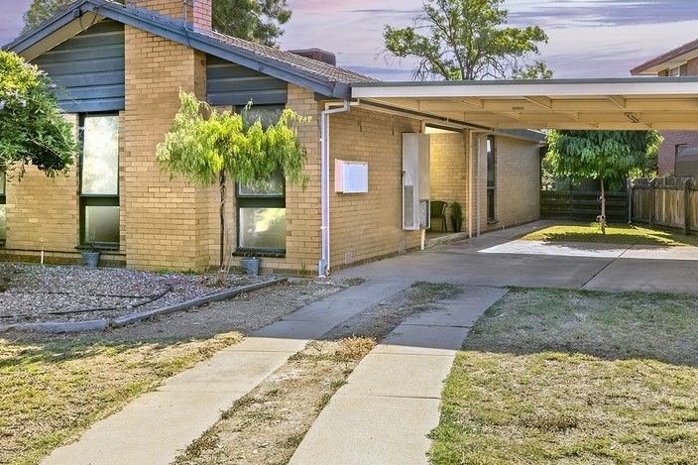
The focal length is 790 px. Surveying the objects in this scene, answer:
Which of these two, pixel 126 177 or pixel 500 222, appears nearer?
pixel 126 177

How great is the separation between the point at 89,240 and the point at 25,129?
3.19 meters

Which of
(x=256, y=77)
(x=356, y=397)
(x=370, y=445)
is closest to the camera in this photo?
(x=370, y=445)

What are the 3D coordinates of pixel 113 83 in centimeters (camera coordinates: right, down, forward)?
(-371, -238, 1250)

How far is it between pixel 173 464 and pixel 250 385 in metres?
1.53

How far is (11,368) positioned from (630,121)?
12350 millimetres

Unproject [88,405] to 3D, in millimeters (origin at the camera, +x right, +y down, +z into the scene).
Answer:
(-1718, 1127, 5441)

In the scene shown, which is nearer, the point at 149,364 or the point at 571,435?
the point at 571,435

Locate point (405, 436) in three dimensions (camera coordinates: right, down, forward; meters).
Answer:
(0.33, 1.17, 4.67)

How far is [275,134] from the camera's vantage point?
9.95m

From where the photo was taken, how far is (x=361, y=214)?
42.3 feet

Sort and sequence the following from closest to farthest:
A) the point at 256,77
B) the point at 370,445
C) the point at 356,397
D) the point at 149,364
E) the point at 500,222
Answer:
1. the point at 370,445
2. the point at 356,397
3. the point at 149,364
4. the point at 256,77
5. the point at 500,222

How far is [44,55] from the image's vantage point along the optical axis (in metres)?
13.2

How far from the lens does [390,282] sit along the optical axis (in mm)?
10856

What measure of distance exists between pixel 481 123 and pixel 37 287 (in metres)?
10.0

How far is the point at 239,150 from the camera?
32.5ft

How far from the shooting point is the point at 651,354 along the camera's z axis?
256 inches

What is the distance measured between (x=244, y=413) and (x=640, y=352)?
3.41 meters

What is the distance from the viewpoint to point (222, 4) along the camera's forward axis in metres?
32.6

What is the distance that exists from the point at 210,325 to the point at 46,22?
23.9ft

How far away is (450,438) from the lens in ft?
15.0

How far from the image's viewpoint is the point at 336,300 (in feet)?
30.7

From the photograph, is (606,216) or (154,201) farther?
(606,216)
